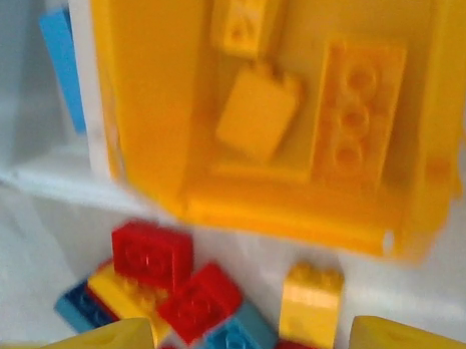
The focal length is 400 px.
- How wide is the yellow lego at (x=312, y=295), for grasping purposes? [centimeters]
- 3.2 cm.
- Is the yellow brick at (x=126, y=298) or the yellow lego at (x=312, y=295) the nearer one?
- The yellow lego.
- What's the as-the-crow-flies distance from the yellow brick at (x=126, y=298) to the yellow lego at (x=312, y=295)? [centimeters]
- 12.0 cm.
